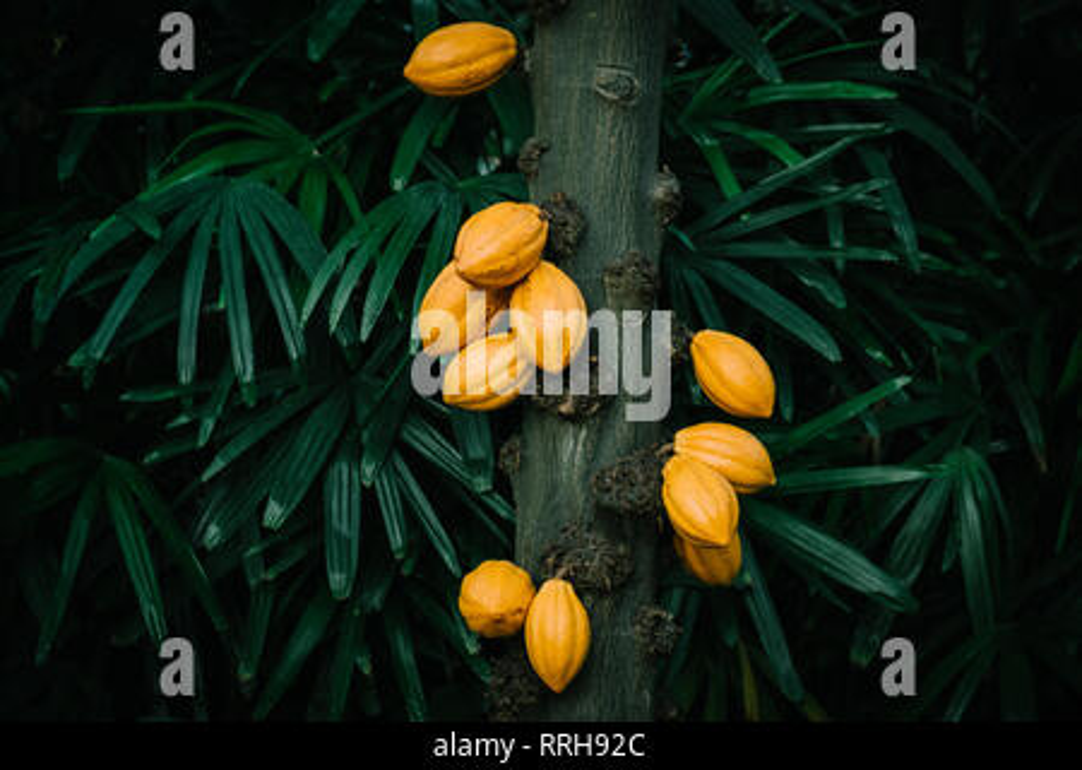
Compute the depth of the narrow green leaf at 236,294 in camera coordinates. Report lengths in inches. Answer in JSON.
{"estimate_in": 91.1}

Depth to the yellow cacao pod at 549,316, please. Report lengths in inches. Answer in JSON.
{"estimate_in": 71.8}

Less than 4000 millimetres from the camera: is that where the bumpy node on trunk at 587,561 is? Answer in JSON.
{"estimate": true}

